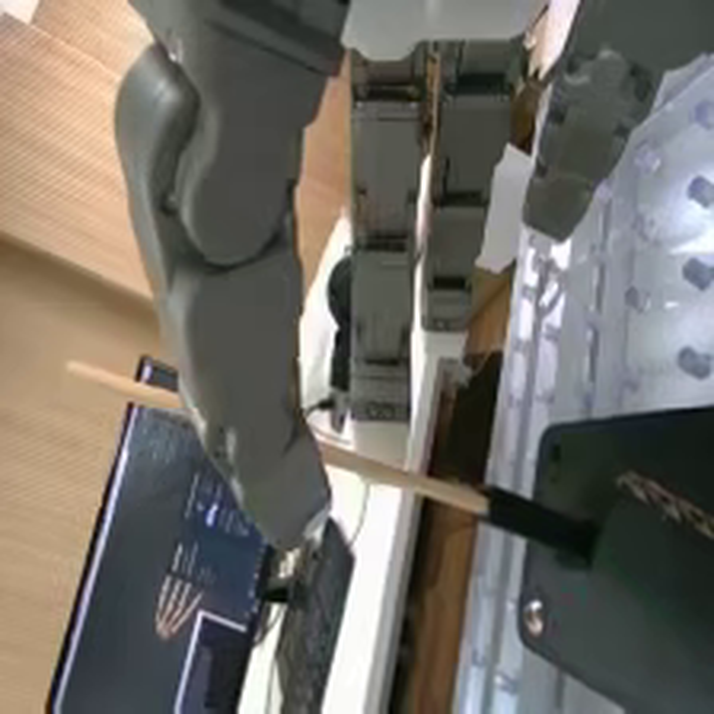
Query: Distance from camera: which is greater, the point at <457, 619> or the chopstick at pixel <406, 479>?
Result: The point at <457, 619>
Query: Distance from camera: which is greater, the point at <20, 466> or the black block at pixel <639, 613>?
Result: The point at <20, 466>
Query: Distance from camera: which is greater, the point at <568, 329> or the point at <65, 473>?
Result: The point at <65, 473>
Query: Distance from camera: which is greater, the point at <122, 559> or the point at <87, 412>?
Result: The point at <87, 412>
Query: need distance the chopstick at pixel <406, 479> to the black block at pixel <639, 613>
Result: Roughly 0.08 m
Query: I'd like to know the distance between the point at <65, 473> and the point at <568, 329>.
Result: Roughly 2.64 m
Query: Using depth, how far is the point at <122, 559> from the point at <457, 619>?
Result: Roughly 1.20 m
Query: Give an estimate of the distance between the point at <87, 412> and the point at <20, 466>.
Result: Roughly 0.35 m
